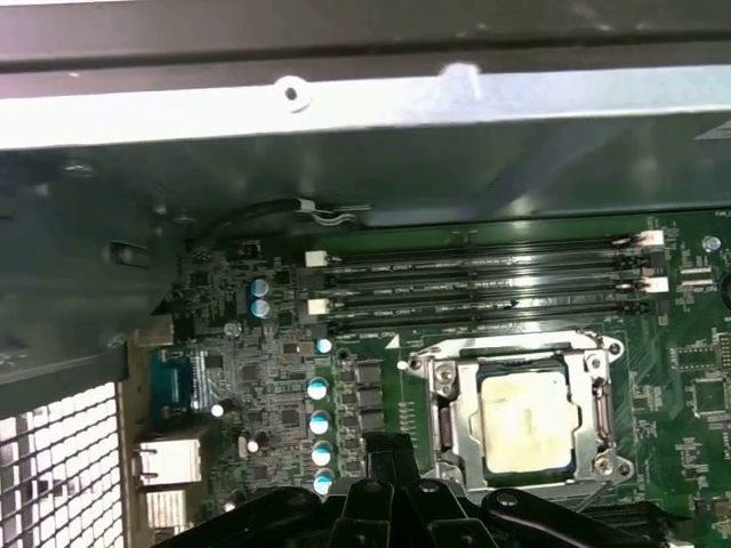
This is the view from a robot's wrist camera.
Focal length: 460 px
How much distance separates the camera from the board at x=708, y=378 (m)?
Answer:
0.212 metres
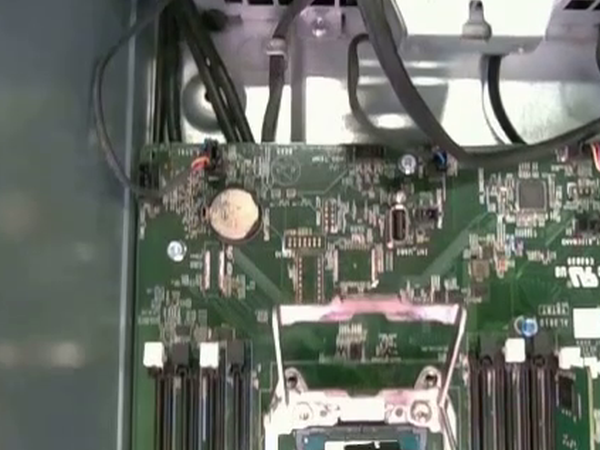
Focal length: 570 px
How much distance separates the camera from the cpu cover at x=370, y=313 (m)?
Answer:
0.225 metres
